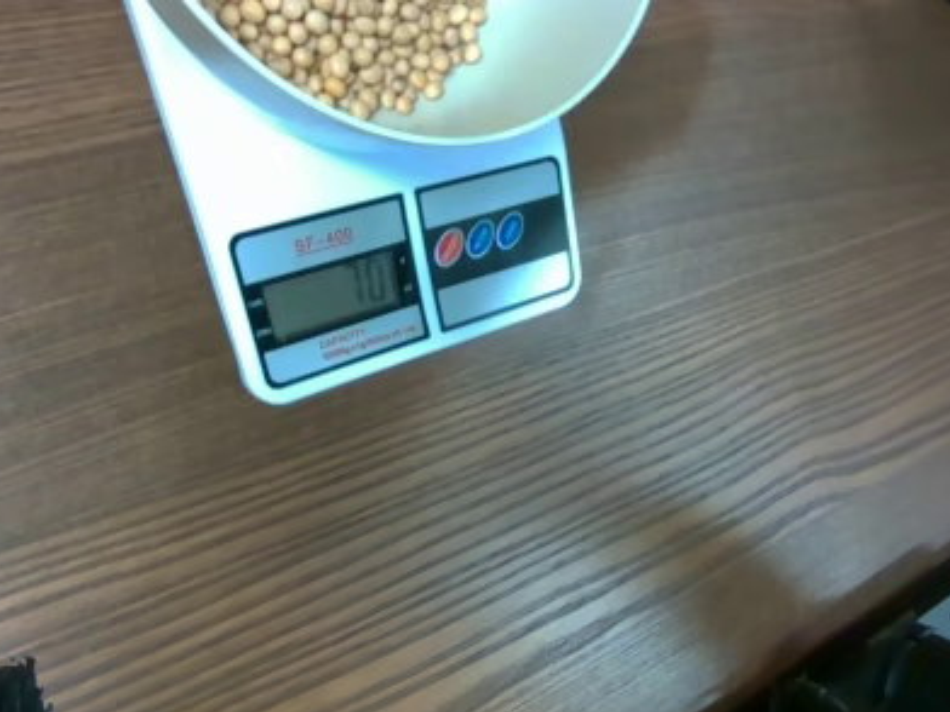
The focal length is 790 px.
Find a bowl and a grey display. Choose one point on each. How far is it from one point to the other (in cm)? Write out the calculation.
Bowl: at (553, 39), depth ~ 25.5 cm
Grey display: at (316, 301), depth ~ 28.2 cm
Gap in the image plane ~ 11.4 cm
Depth gap = 28.2 - 25.5 = 2.7 cm
Straight-line distance = sqrt(gap in the image plane**2 + depth gap**2) = sqrt(11.4**2 + 2.7**2) = 11.7 cm
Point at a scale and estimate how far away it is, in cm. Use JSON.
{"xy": [391, 250], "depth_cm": 29.1}
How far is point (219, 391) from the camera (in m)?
0.288
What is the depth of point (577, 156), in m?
0.348
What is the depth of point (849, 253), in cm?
43.8
